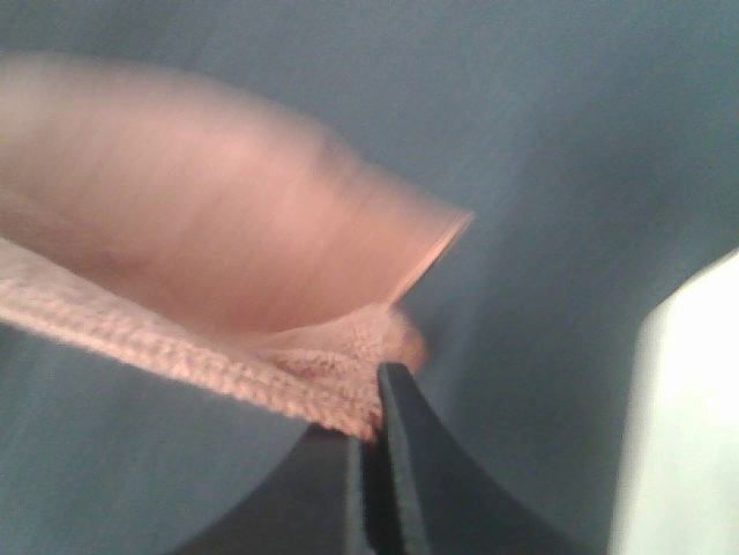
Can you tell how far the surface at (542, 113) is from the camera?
34 centimeters

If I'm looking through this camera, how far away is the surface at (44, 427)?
29 centimeters

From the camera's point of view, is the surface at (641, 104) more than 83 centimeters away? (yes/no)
no

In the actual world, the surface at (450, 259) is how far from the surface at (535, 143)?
9 centimeters

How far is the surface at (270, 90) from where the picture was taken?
34 centimeters

